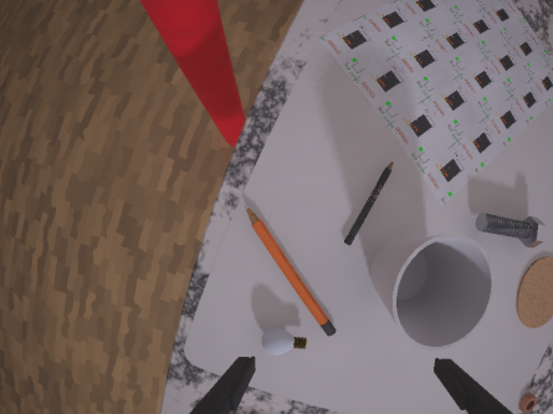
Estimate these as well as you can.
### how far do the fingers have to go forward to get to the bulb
14.1 cm

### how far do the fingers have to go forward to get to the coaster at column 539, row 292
21.8 cm

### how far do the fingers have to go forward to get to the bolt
18.0 cm

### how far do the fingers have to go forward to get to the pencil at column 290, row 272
15.5 cm

